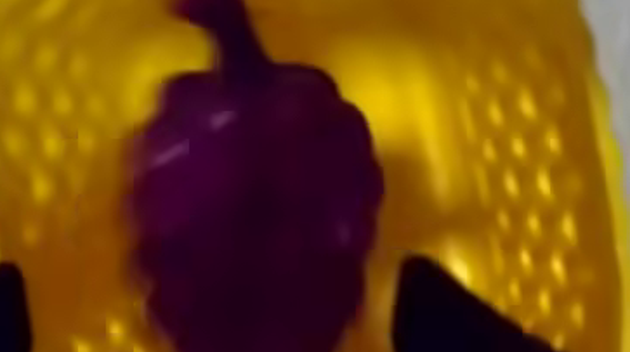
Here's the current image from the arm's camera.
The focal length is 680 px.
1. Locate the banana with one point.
The camera can't see the banana from here.
2. What is the depth value of the yellow basket @ [51, 32] in mm?
209 mm.
